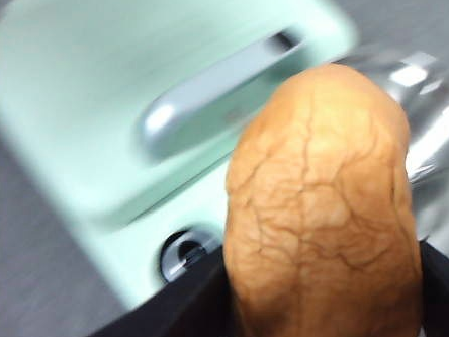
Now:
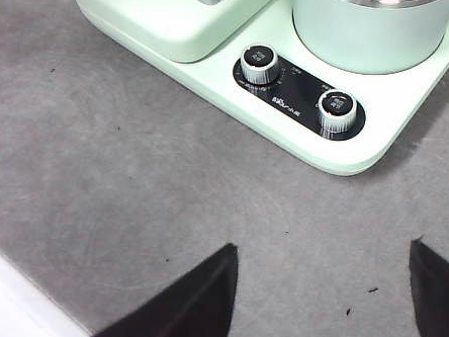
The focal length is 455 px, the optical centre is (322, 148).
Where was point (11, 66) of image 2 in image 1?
out of view
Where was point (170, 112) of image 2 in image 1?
[64, 260]
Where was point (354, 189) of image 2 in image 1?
out of view
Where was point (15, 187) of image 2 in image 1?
out of view
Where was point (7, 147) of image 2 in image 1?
out of view
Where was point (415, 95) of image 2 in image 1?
out of view
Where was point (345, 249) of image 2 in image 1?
out of view
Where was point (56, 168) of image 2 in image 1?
out of view
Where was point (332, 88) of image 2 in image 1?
hidden
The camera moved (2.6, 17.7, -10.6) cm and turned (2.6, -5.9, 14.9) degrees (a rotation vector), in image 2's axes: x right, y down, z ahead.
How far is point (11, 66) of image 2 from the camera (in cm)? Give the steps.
In image 1: out of view, so can't triangulate
Estimated depth ≈ 48.3 cm
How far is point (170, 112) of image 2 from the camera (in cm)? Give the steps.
In image 1: (64, 260)
Lens distortion: small
With the camera's turn undone = (64, 260) rotated by (-2.6, 5.9, -14.9) degrees = (157, 331)
Shift in y = 331 − 112 = 219 px
Pixels from centre = 331 − 148 = 183 px
Depth = (focal length × move down − pixels from centre × move ahead) ÷ shift = (455 × 17.7 − 183 × (-10.6)) ÷ 219 = (8053.5 − (-1939.8)) ÷ 219 = 9993.3 ÷ 219 = 45.6 cm
